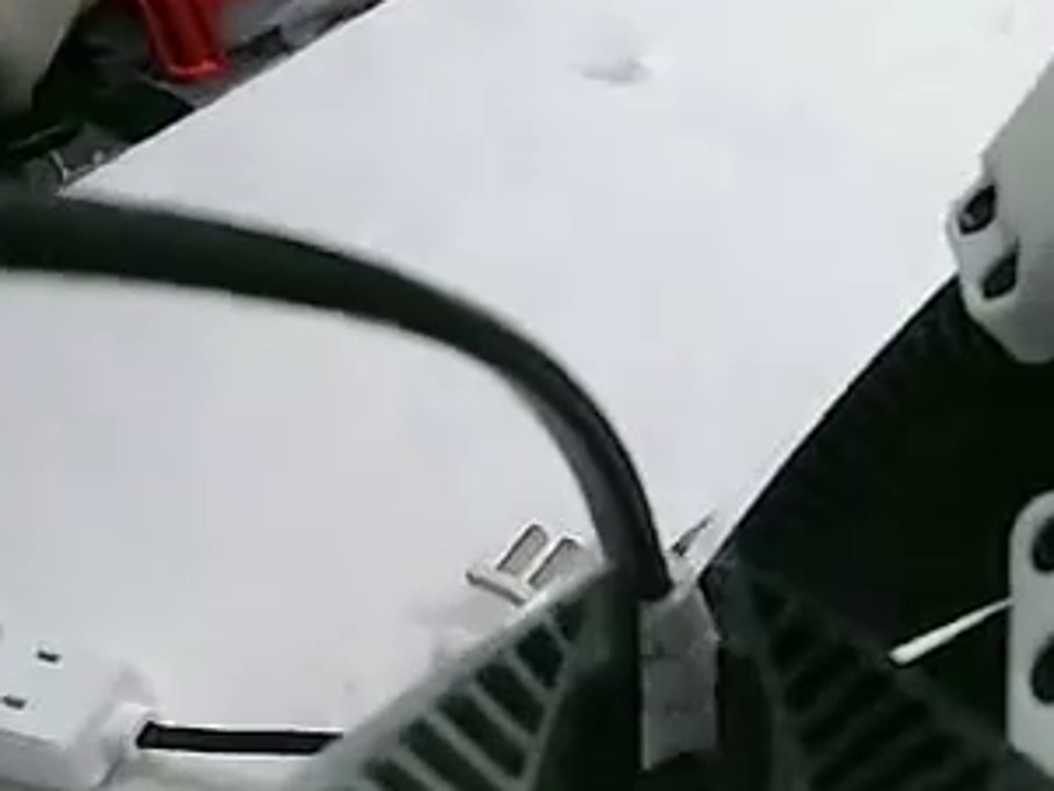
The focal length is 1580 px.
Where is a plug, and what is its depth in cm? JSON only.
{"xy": [47, 715], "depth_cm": 33.6}
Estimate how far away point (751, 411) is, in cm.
39.2
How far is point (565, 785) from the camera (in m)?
0.104
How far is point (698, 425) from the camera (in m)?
0.392
